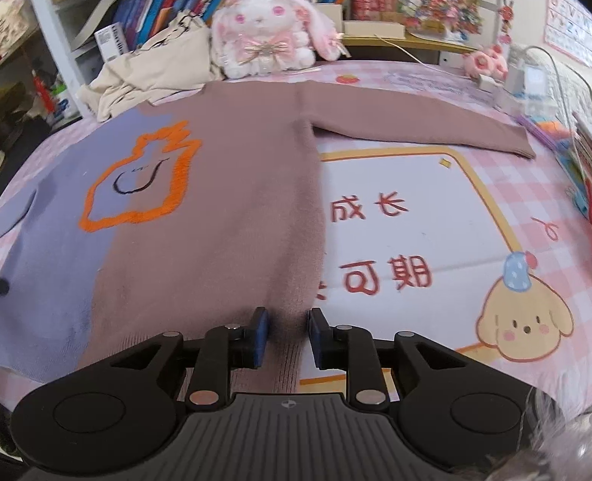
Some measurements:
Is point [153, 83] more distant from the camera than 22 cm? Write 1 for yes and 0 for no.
1
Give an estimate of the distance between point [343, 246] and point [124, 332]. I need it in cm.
15.9 cm
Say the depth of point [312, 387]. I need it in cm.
13.1 cm
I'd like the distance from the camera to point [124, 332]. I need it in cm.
14.5 cm
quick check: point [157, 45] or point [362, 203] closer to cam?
point [362, 203]
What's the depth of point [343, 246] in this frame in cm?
20.0 cm
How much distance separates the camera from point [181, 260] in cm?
19.7 cm
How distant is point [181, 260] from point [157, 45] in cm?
51.8 cm
